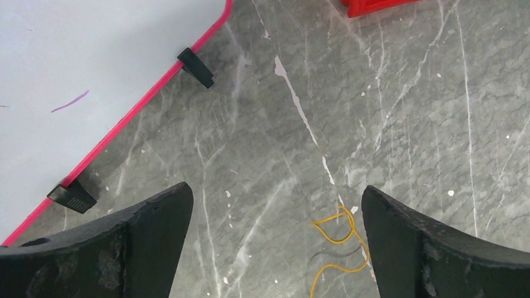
[request] How far in front of the end effector tip, along its axis, is the red-rimmed white board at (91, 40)?
[reply] ~11.7 cm
[request] The red-rimmed white board - right of the hand or not? Write 1 for yes and 0 for no.
[reply] 0
